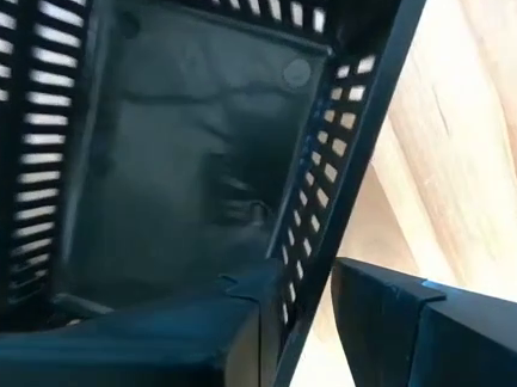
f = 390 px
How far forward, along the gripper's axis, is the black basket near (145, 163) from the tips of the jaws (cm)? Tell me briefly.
Approximately 6.6 cm.
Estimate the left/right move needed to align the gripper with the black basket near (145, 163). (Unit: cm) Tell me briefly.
It comes to 6.5 cm left.
